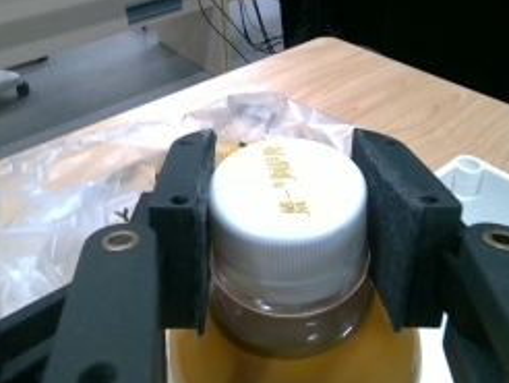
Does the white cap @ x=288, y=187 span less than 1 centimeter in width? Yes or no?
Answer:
no
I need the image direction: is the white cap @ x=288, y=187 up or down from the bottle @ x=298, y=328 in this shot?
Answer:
up
